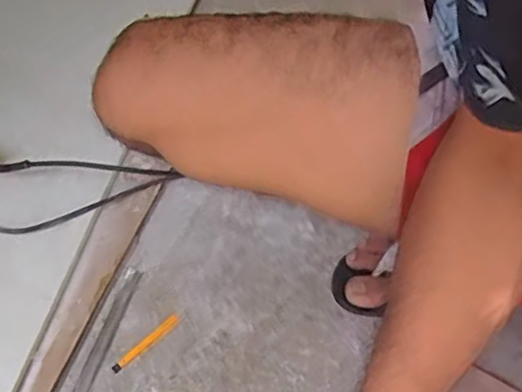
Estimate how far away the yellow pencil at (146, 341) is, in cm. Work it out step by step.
Opposite edges: (112, 371), (179, 315)
Actual size parallel to the image plane: about 9.6 cm
Size in the image = sqrt((179 - 112)^2 + (371 - 315)^2) = 87 px
Focal length: about 620 px
Distance from the camera = focal length * actual size / size in the image = 620 * 9.6 / 87 = 68.4 cm
